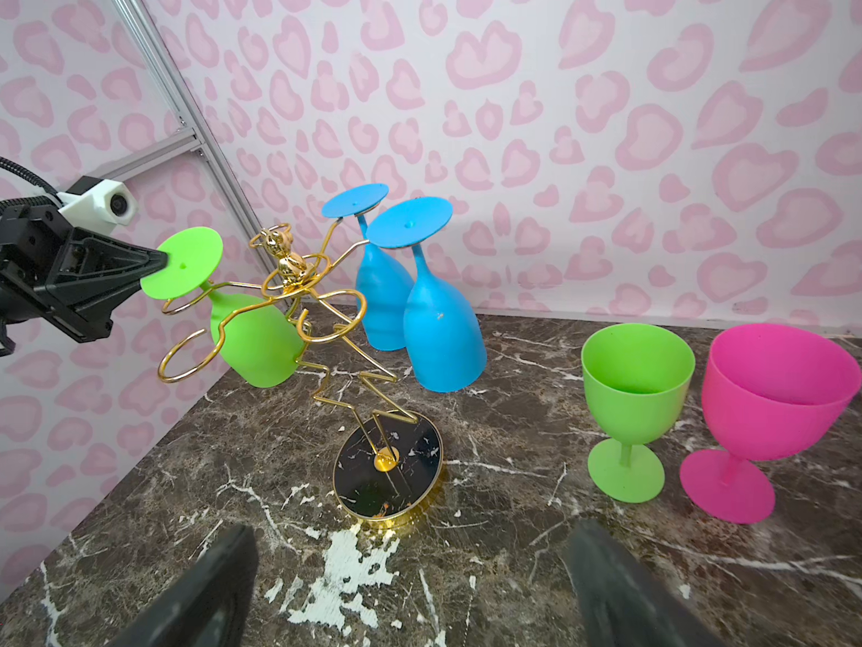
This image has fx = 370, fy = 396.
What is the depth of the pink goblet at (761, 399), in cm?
33.2
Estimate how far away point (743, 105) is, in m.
0.402
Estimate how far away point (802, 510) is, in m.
0.343
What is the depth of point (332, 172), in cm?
70.1
